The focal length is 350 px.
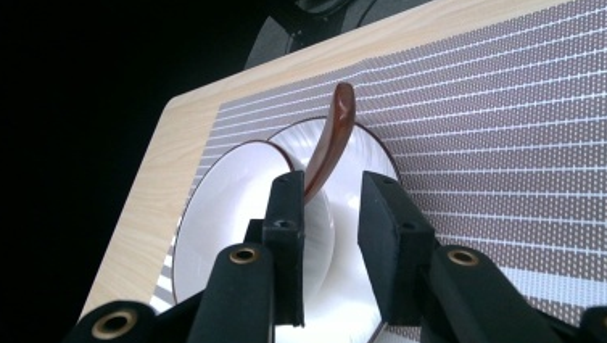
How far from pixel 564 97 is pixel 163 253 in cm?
39.5

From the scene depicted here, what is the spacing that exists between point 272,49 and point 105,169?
898 millimetres

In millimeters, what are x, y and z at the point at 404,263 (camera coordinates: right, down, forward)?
(22, 20, 76)

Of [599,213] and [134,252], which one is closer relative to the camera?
[599,213]

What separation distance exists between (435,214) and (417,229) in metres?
0.138

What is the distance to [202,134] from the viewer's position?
0.453 meters

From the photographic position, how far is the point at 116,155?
103.4cm

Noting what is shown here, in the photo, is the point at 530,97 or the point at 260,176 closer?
the point at 530,97

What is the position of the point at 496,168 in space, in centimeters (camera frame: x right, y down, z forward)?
(10.4, -0.2, 18.9)

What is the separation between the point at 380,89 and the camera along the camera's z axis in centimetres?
26.8

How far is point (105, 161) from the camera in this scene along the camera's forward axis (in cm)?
100.7

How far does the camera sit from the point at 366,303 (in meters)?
0.200

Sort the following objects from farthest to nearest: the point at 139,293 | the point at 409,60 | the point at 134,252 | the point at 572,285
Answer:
the point at 134,252 > the point at 139,293 > the point at 409,60 > the point at 572,285

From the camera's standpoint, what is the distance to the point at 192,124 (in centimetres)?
48.6

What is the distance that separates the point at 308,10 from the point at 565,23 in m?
1.623

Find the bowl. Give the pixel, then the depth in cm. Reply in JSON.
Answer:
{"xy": [231, 214], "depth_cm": 25.0}

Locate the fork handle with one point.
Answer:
(334,132)

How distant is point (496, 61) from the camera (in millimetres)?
213

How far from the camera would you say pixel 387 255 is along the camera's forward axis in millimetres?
81
